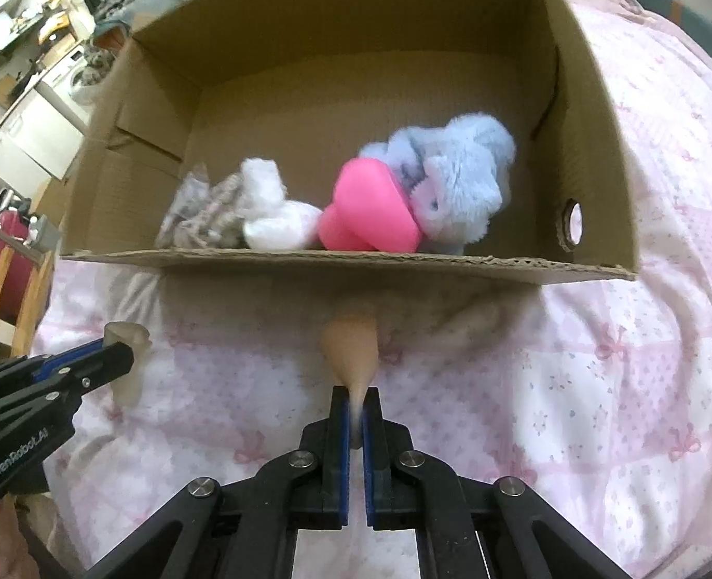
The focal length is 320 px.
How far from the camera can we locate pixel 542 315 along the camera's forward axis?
0.480 feet

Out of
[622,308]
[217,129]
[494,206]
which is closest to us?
[494,206]

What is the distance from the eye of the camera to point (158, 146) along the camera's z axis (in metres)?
0.202

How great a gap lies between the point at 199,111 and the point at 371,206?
9.27 inches

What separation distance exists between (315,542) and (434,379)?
0.327ft

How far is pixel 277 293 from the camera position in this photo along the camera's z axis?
0.184 m

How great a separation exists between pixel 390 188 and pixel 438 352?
3.24 inches

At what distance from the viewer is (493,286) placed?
0.159m

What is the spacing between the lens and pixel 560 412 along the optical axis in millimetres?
119

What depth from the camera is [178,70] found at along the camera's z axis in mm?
197

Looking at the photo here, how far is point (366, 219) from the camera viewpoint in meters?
0.111

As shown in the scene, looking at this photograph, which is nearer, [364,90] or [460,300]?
[460,300]

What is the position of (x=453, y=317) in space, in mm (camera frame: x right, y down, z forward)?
(49, 13, 156)

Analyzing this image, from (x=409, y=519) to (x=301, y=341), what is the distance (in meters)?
0.120

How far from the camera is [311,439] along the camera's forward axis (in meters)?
0.088

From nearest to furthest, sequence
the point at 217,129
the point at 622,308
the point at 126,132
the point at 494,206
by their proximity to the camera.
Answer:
the point at 494,206 → the point at 622,308 → the point at 126,132 → the point at 217,129

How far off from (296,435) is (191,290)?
0.123 m

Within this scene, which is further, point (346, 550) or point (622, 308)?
point (622, 308)

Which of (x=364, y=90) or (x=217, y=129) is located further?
(x=217, y=129)

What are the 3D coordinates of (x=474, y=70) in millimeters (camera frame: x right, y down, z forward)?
(83, -158, 177)

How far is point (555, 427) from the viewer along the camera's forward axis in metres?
0.117

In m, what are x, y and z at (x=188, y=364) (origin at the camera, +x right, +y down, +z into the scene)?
(-0.106, 0.045, 0.178)

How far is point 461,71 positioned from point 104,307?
335 mm
